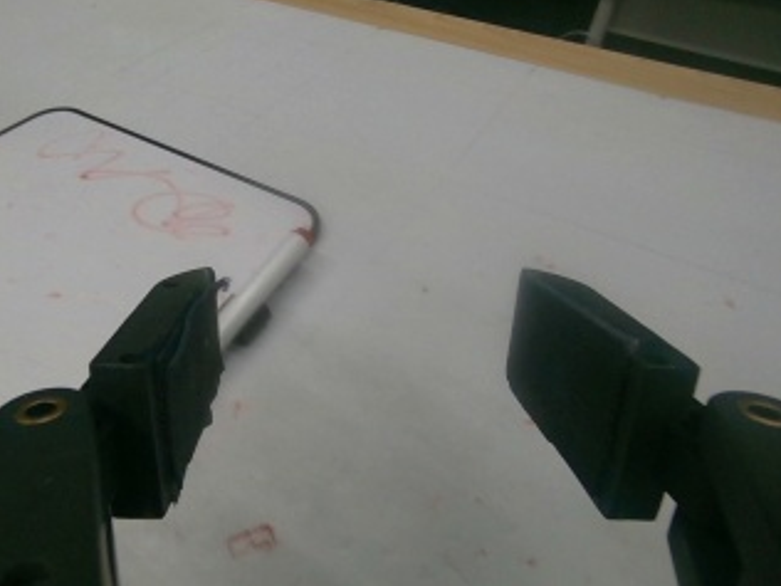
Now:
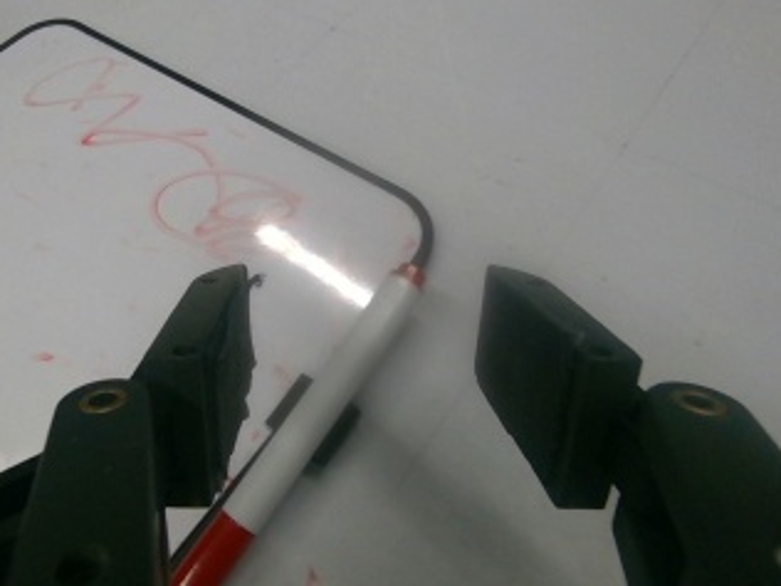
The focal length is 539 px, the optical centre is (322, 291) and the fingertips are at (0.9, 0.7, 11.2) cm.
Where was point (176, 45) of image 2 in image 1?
[150, 124]
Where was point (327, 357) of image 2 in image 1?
[249, 276]
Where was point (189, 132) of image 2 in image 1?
[158, 171]
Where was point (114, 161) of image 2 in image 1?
[104, 188]
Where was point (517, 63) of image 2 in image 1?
[378, 134]
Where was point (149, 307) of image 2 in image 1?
[130, 266]
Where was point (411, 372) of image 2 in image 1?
[303, 295]
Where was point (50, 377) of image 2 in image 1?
[60, 306]
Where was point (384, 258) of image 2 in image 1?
[287, 233]
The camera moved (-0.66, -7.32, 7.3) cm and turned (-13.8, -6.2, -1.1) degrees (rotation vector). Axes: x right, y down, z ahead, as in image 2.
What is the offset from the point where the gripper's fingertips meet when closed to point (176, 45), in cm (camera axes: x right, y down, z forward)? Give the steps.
Match in image 1: (150, 124)
Lens distortion: small
Without the rotation = (150, 124) rotated by (13.8, 6.2, 1.1) degrees = (202, -28)
Disparity in y = -28 - 45 = -73 px
Pixels from centre = -28 - 291 = -319 px
Depth = (focal length * move down - pixels from centre * move ahead) / disparity = (539 * (-7.32) - (-319) * 7.3) / (-73) = (-3945.48 - (-2328.7)) / (-73) = -1616.78 / (-73) = 22.1 cm
Right of the camera = (x - centre x) * depth / focal length = (176 - 322) * 22.1 / 539 = -6.0 cm
Down from the camera = (y - centre y) * depth / focal length = (45 - 291) * 22.1 / 539 = -10.1 cm
From the fingertips = (right, down, depth) - fingertips = (-6.0, -10.1, 22.1) - (0.9, 0.7, 11.2) = (-6.9, -10.8, 10.9) cm
Is that point where the fingertips would close? no
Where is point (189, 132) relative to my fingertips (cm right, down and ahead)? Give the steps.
Match in image 1: (158, 171)
Lens distortion: small
Without the rotation = (158, 171) rotated by (13.8, 6.2, 1.1) degrees = (212, 27)
Disparity in y = 27 - 132 = -105 px
Pixels from centre = 27 - 291 = -264 px
Depth = (focal length * move down - pixels from centre * move ahead) / disparity = (539 * (-7.32) - (-264) * 7.3) / (-105) = (-3945.48 - (-1927.2)) / (-105) = -2018.28 / (-105) = 19.2 cm
Right of the camera = (x - centre x) * depth / focal length = (189 - 322) * 19.2 / 539 = -4.7 cm
Down from the camera = (y - centre y) * depth / focal length = (132 - 291) * 19.2 / 539 = -5.7 cm
From the fingertips = (right, down, depth) - fingertips = (-4.7, -5.7, 19.2) - (0.9, 0.7, 11.2) = (-5.6, -6.4, 8.0) cm
Is that point where the fingertips would close? no
